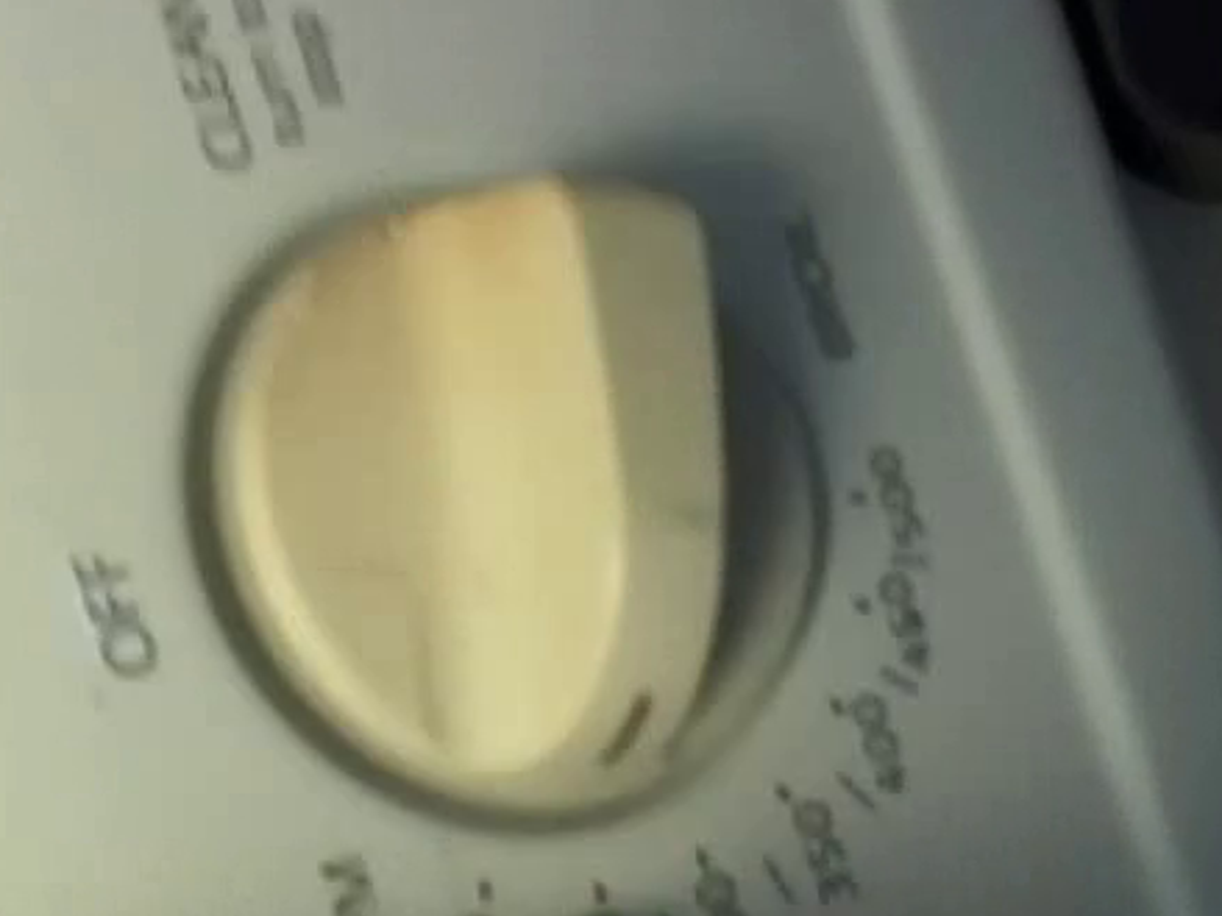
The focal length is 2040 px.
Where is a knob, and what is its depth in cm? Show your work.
Pixel: (471, 388)
Edge pixels: (470, 193), (470, 803)
Size in pixels = 803 − 193 = 610 px
Physical size ≈ 4.6 cm
Distance from the camera = focal length × physical size / size in pixels = 2040 × 4.6 / 610 = 15.4 cm
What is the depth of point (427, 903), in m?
0.155
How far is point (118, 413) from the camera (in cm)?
15.0
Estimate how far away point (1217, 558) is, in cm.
20.2
